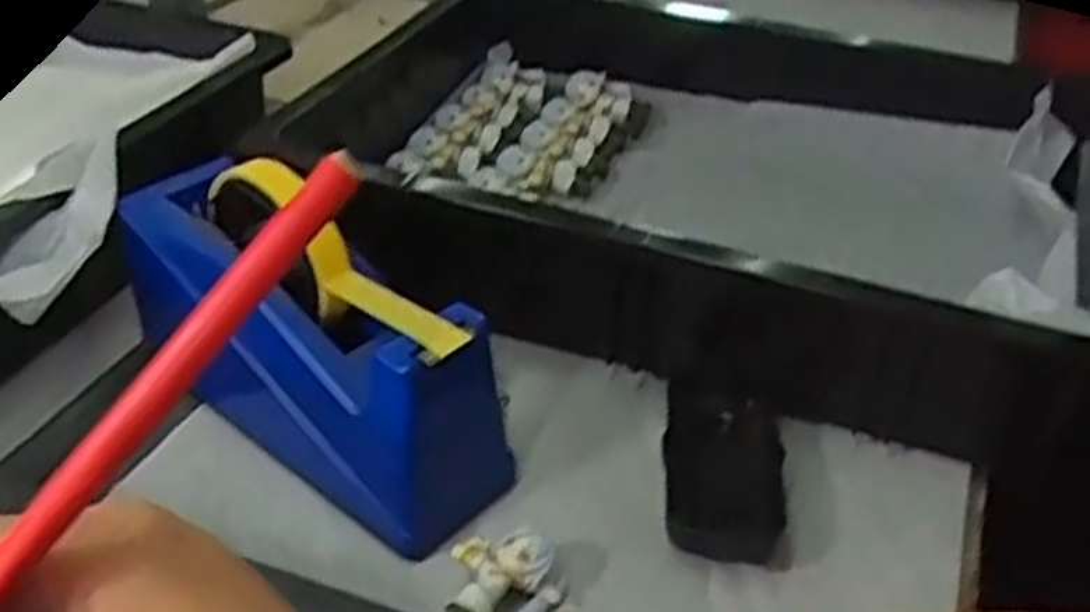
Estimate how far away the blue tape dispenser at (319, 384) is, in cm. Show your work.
Endpoints: (128, 196), (508, 490)
Real size ≈ 22.2 cm
Size in pixels = √((508 - 128)² + (490 - 196)²) = 480 px
Focal length ≈ 1050 px
Distance from the camera = focal length × real size / size in pixels = 1050 × 22.2 / 480 = 48.6 cm
